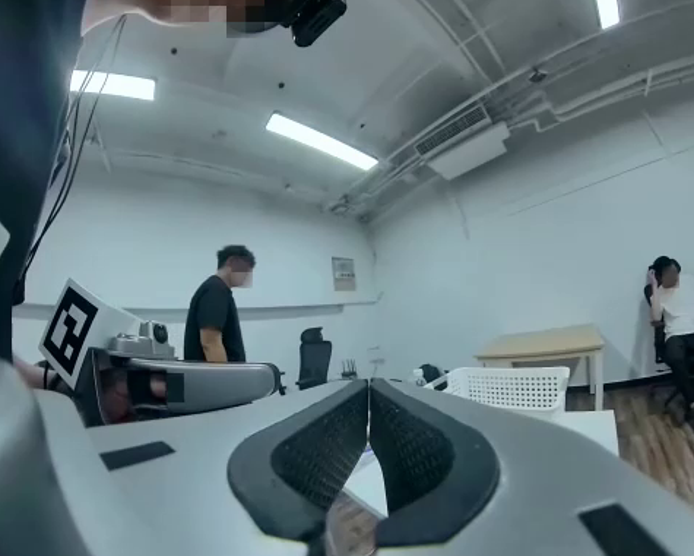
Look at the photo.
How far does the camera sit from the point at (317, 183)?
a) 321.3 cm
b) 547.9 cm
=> a
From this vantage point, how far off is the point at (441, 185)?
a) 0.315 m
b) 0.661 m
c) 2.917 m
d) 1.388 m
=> c
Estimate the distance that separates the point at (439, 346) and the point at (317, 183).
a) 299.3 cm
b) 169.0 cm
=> a
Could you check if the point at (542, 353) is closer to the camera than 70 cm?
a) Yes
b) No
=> b
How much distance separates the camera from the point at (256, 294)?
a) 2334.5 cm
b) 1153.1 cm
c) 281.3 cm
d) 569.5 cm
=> c
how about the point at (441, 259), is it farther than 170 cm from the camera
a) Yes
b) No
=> a
